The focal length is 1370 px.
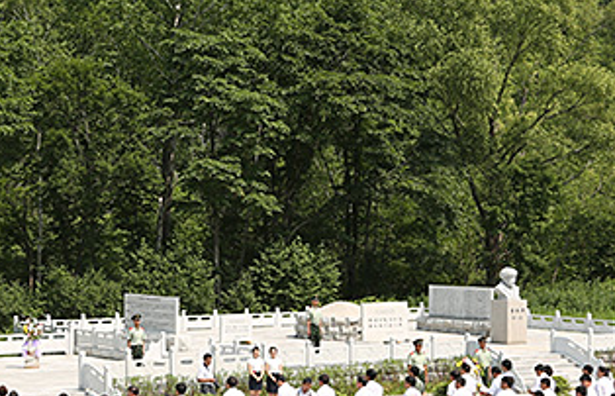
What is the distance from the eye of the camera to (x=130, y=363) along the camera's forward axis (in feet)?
101

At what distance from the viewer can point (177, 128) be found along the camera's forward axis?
163ft

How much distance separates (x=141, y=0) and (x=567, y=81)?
1708 cm

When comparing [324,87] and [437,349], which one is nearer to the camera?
[437,349]

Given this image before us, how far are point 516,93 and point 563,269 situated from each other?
756 centimetres

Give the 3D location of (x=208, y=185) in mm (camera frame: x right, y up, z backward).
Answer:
(-3637, 468, -50218)

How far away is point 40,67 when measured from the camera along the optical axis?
53478 mm

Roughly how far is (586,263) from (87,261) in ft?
66.1

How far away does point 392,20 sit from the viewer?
55196mm

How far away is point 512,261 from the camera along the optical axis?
5649cm

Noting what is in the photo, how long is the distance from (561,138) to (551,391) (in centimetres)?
3500

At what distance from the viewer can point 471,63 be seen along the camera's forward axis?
175 feet

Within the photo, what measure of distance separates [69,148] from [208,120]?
17.6 feet

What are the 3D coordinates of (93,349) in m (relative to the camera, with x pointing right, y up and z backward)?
(-5.74, -4.07, -36.45)

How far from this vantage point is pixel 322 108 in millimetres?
51588

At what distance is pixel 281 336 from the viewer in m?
41.9

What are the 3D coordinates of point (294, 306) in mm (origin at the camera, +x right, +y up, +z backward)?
(-469, -3948, -49822)

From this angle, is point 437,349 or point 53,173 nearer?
point 437,349

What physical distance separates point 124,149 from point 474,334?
16923mm

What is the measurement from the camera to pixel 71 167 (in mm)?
50716
